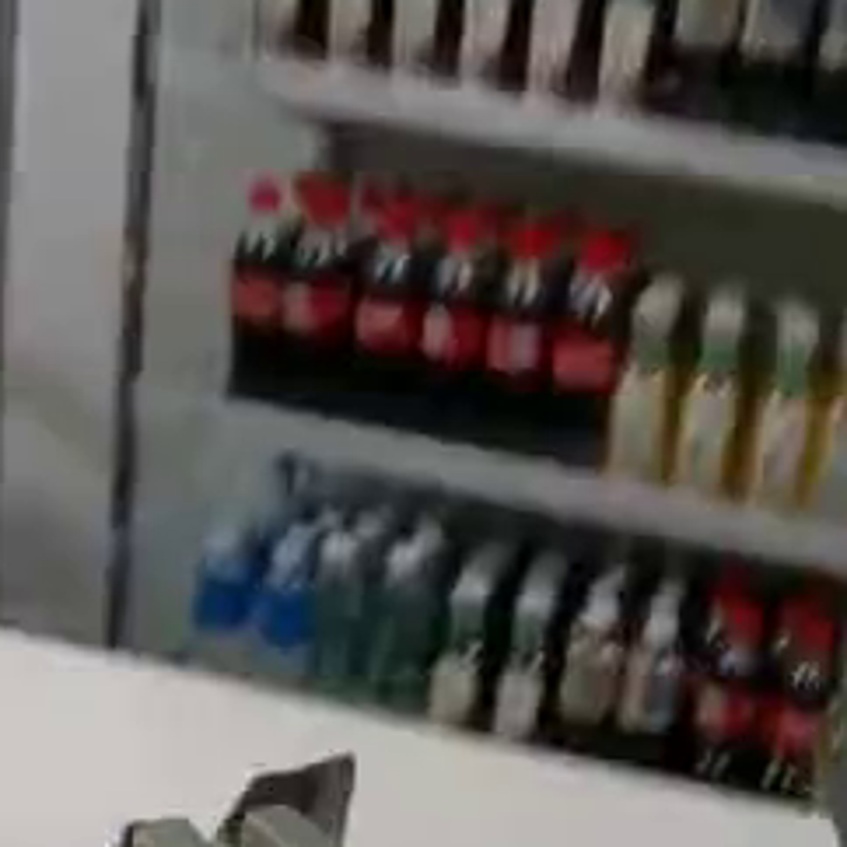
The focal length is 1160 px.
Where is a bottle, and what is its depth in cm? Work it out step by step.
Position in the image: (642, 418)
Edges: (636, 476), (658, 278)
Apparent size = √((658 − 636)² + (476 − 278)²) = 199 px
Physical size ≈ 20.8 cm
Distance from the camera = focal length × physical size ÷ apparent size = 1160 × 20.8 ÷ 199 = 121.2 cm
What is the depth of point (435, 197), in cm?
138.6
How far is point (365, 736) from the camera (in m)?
0.502
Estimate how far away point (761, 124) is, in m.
1.156
